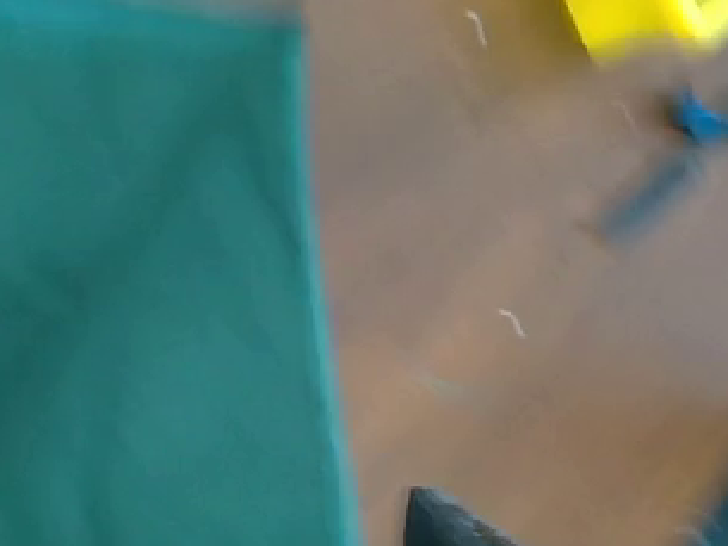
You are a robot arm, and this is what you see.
Judge whether point [693, 172] lies more than 73cm away from the camera. True or false?
Answer: False.
Any idea how far point [693, 172] is from point [142, 404]? (in cm) Number only.
Answer: 39.7
Of point [182, 544] and point [543, 144], which sits deeper in the scene?
Answer: point [543, 144]
What's the distance to point [301, 418] from the camera position? (in cm) Number only.
Answer: 34.1
Compute the depth of point [557, 487] in camera coordinates. (in cm) Number only.
Answer: 44.1
Work out how much farther point [643, 544] lies from the camera than point [142, 404] does. (in cm) Number only.
Answer: 18.3
